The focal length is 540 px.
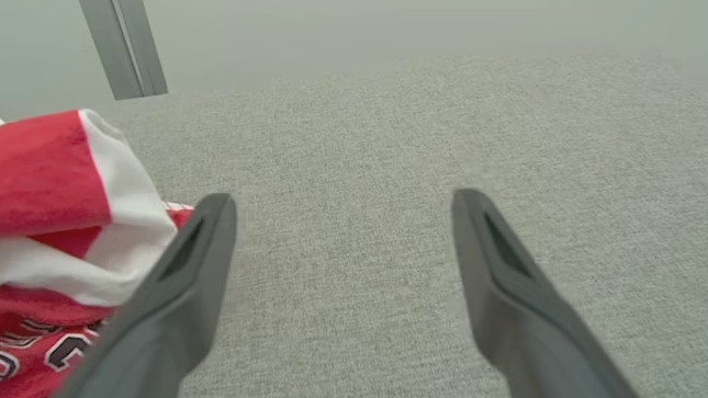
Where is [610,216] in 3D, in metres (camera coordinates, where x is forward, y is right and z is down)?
(0.275, 0.127, 0.008)

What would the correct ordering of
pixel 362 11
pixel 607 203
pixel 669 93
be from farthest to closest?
pixel 362 11
pixel 669 93
pixel 607 203

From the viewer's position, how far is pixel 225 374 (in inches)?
8.30

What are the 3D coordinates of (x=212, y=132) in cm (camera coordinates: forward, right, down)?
(36.2, -9.6, -4.6)

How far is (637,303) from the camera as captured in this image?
23.3 centimetres

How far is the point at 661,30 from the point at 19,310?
893mm

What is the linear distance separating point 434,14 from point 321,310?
599mm

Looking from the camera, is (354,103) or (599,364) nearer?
(599,364)

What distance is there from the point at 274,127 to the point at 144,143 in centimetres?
8.9

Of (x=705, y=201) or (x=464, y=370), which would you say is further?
(x=705, y=201)

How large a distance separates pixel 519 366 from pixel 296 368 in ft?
0.477

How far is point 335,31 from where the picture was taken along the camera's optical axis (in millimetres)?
727

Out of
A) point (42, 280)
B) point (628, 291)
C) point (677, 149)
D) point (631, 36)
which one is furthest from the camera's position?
point (631, 36)

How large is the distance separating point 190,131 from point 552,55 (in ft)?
0.991

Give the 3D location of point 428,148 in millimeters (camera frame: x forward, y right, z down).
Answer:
(330, 45, -31)

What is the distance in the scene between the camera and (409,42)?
753 millimetres

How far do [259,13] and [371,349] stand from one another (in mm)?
582

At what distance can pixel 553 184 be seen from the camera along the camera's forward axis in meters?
0.297

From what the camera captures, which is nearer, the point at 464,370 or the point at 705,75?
the point at 464,370

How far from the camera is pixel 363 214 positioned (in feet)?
0.925

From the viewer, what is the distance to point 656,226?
270mm

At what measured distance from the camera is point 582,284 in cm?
24.1

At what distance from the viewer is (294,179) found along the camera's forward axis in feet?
1.016
